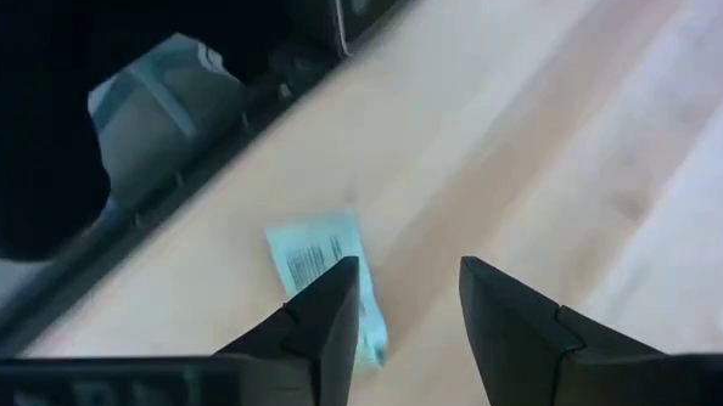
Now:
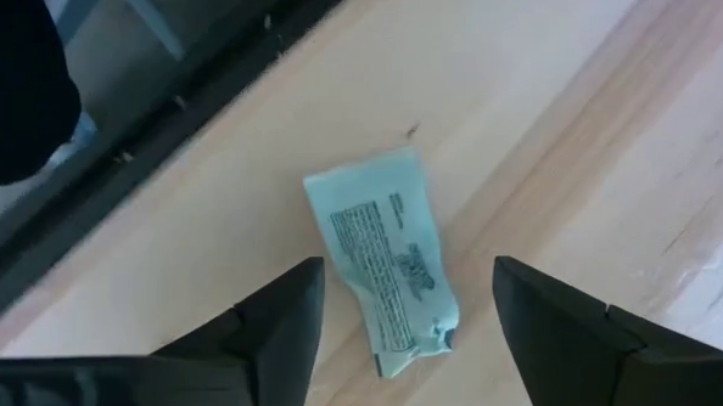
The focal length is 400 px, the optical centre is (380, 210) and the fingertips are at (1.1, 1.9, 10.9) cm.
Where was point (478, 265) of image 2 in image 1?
[403, 297]
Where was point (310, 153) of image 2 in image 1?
[272, 215]
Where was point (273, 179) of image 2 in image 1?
[244, 235]
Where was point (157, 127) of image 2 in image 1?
[160, 200]
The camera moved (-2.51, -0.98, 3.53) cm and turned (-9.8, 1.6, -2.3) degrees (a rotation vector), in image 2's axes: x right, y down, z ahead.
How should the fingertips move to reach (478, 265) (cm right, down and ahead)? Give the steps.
Match in image 1: (403, 297)
Lens distortion: small
Without the rotation = (403, 297) rotated by (9.8, -1.6, 2.3) degrees = (389, 228)
Shift in x = 389 - 478 = -89 px
Pixels from centre = 389 - 380 = 9 px
Depth = (focal length * move right - pixels from centre * move ahead) / shift = (400 * (-2.51) - 9 * 3.53) / (-89) = (-1004 - 31.77) / (-89) = -1035.77 / (-89) = 11.6 cm
Right of the camera = (x - centre x) * depth / focal length = (478 - 380) * 11.6 / 400 = 2.8 cm
Down from the camera = (y - centre y) * depth / focal length = (265 - 210) * 11.6 / 400 = 1.6 cm
Offset = (right, down, depth) - fingertips = (2.8, 1.6, 11.6) - (1.1, 1.9, 10.9) = (1.7, -0.3, 0.7) cm
Would the fingertips close on that exact spot? maybe
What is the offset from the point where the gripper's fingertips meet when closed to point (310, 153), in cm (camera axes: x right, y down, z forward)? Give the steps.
Match in image 1: (272, 215)
Lens distortion: small
Without the rotation = (272, 215) rotated by (9.8, -1.6, 2.3) degrees = (260, 141)
Shift in x = 260 - 310 = -50 px
Pixels from centre = 260 - 380 = -120 px
Depth = (focal length * move right - pixels from centre * move ahead) / shift = (400 * (-2.51) - (-120) * 3.53) / (-50) = (-1004 - (-423.6)) / (-50) = -580.4 / (-50) = 11.6 cm
Right of the camera = (x - centre x) * depth / focal length = (310 - 380) * 11.6 / 400 = -2.0 cm
Down from the camera = (y - centre y) * depth / focal length = (153 - 210) * 11.6 / 400 = -1.7 cm
Offset = (right, down, depth) - fingertips = (-2.0, -1.7, 11.6) - (1.1, 1.9, 10.9) = (-3.1, -3.6, 0.7) cm
Would the fingertips close on that exact spot? no
